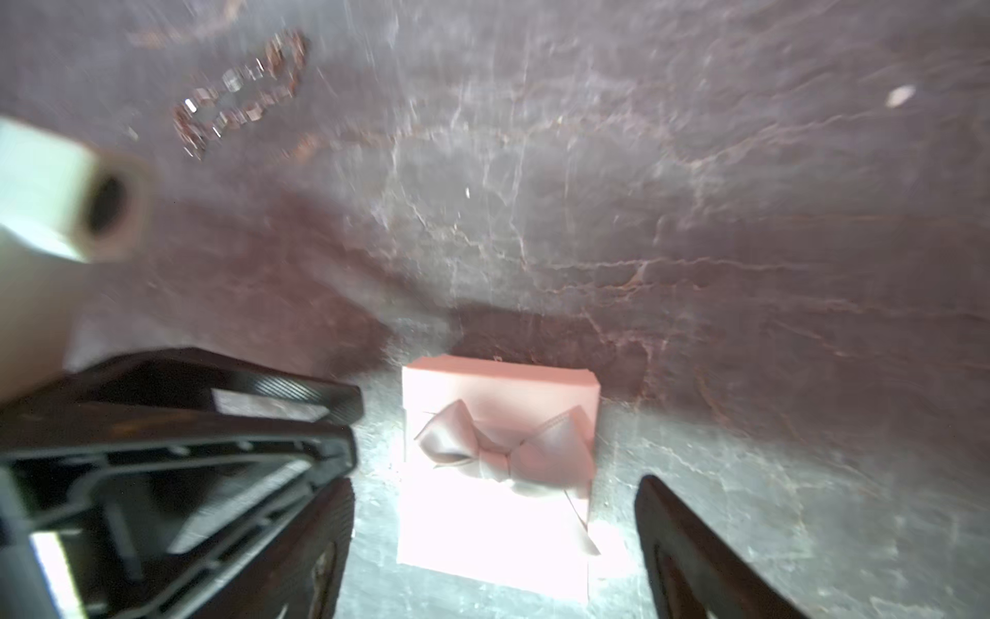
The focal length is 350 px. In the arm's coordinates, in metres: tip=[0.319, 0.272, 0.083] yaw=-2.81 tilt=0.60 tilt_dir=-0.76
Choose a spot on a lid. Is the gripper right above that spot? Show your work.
Lid: at (498, 525)
Going straight down, the gripper lands at: (515, 463)
Offset right in the picture ≈ -0.007 m
Offset up in the picture ≈ -0.023 m
Picture right, in the arm's axes = (cos(yaw), sin(yaw)) = (cos(-2.81), sin(-2.81)) = (-0.946, -0.326)
Picture up, in the arm's axes = (-sin(yaw), cos(yaw)) = (0.326, -0.946)
Move = offset right × picture right + offset up × picture up = -0.007 × (-0.946, -0.326) + (-0.023) × (0.326, -0.946) = (-0.001, 0.024) m
Goal = tip + move = (0.319, 0.272) + (-0.001, 0.024) = (0.318, 0.296) m
Length of the move = √((-0.001)² + 0.024²) = 0.024 m
Lined up (within 0.02 m)? 0.024 ≥ 0.02, so no
